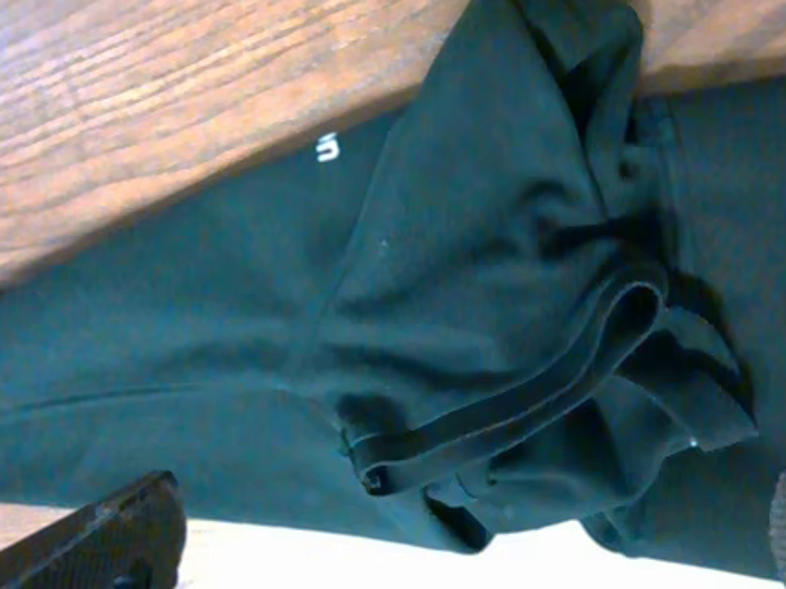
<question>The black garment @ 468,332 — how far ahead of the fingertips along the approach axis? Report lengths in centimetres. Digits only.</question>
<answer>14.9</answer>
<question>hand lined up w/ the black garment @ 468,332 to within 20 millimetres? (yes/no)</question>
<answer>No</answer>
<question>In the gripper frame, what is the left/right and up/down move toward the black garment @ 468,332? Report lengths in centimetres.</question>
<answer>left by 0.3 and down by 4.5</answer>
